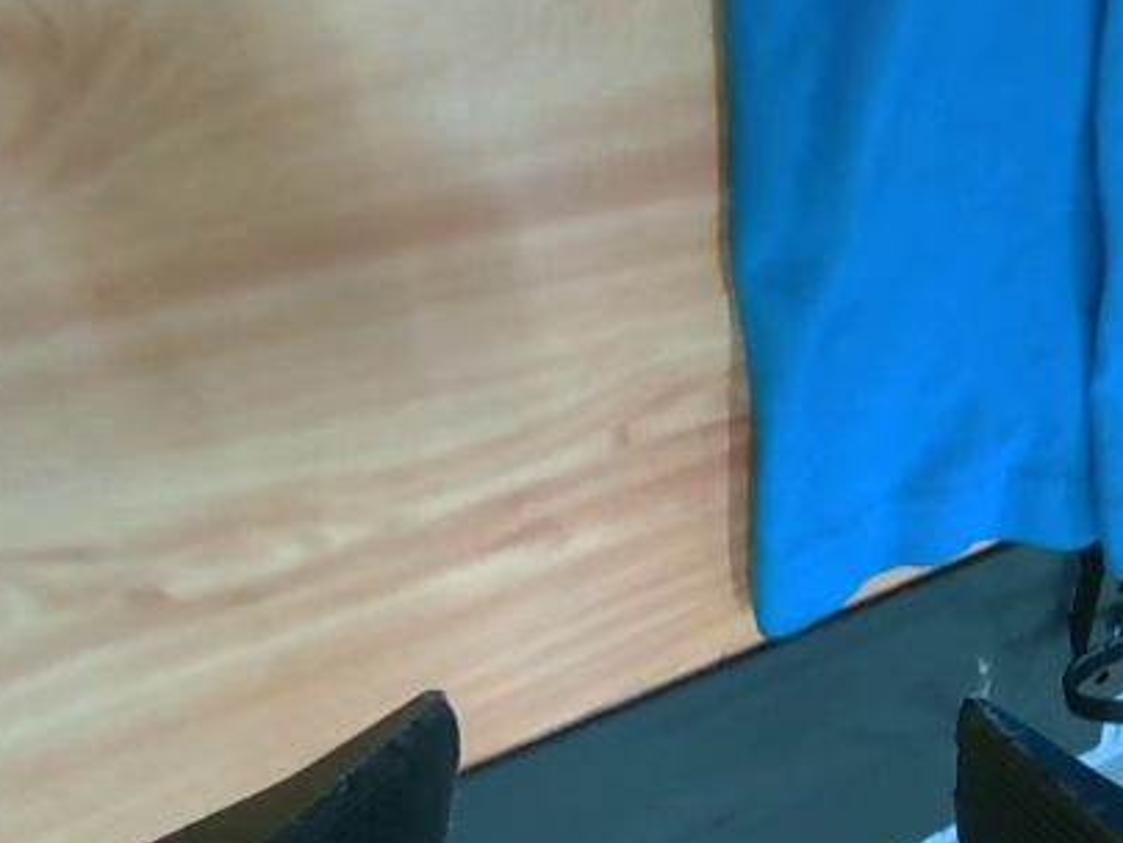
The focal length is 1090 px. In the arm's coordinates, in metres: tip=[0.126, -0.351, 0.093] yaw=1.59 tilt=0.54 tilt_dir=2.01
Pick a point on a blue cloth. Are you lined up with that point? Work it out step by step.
Blue cloth: pixel (1063, 148)
Going straight down, the gripper lands at: (495, 450)
Error right in the image: about 0.121 m
Error up in the image: about 0.044 m
Image right, in the arm's axes = (cos(yaw), sin(yaw)) = (cos(1.59), sin(1.59)) = (-0.019, 1.000)
Image up, in the arm's axes = (-sin(yaw), cos(yaw)) = (-1.000, -0.019)
Move = error right * image right + error up * image up = 0.121 * (-0.019, 1.000) + 0.044 * (-1.000, -0.019) = (-0.046, 0.120) m
Target = tip + move = (0.126, -0.351) + (-0.046, 0.120) = (0.080, -0.231) m
Length of the move = sqrt((-0.046)^2 + 0.120^2) = 0.129 m
Lined up (within 0.02 m)? 0.129 >= 0.02, so no
